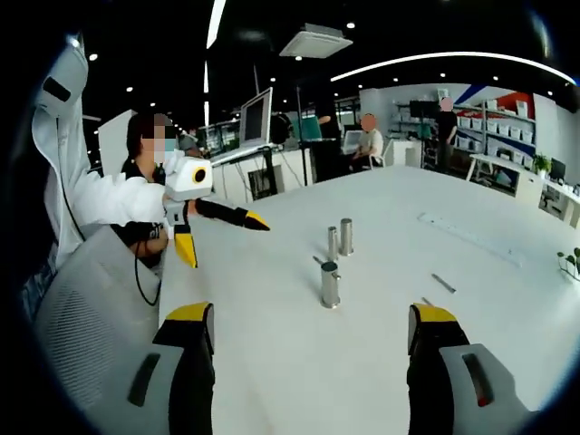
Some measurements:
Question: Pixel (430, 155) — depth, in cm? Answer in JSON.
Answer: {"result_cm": 337.9}

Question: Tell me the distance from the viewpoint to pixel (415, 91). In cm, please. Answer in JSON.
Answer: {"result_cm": 387.7}

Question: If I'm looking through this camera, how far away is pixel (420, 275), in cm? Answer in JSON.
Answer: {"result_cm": 24.8}

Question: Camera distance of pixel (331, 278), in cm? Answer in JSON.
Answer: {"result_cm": 20.6}

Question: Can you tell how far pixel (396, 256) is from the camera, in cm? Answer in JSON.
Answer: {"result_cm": 30.0}

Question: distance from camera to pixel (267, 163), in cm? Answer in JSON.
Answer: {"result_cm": 92.5}

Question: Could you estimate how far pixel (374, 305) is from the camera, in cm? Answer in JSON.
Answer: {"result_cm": 21.9}

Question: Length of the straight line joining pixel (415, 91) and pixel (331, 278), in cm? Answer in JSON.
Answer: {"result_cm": 621.0}

